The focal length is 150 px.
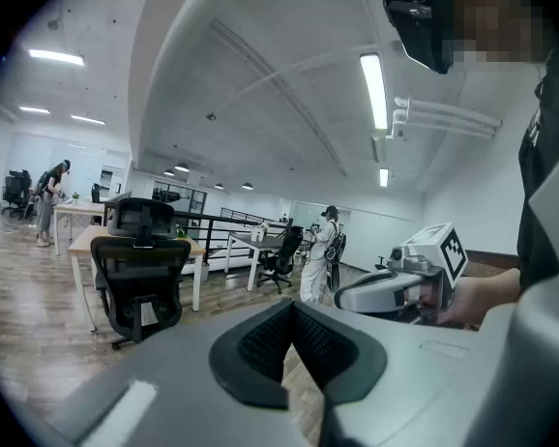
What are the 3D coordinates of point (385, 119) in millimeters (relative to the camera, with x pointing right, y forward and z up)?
(1410, 1464, 1451)

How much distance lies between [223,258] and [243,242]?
845 mm

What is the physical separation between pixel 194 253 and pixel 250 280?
1139 millimetres

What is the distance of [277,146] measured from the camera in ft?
15.02

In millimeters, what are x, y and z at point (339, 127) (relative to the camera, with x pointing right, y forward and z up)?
(1315, 2788, 2181)

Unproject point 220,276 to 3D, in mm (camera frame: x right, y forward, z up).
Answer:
(-1076, 2486, -951)

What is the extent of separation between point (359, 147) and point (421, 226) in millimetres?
3484

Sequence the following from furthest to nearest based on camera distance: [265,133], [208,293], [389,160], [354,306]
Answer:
[265,133] → [389,160] → [208,293] → [354,306]

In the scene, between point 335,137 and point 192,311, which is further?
point 335,137

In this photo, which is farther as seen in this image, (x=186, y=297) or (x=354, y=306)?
(x=186, y=297)

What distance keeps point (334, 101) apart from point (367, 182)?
3799 mm

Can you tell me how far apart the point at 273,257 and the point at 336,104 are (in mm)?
3029

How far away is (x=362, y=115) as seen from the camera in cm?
218.0

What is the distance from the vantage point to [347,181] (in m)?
5.38

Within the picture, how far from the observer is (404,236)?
4027 millimetres

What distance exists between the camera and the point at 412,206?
396.6 cm

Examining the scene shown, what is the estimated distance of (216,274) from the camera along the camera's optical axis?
2492 mm

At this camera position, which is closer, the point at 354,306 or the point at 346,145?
the point at 354,306

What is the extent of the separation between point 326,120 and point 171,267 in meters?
3.57

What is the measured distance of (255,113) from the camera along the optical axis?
303.6cm

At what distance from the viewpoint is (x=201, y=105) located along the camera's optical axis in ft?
9.40

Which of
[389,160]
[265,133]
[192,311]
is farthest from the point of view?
[265,133]

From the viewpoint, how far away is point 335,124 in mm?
2747
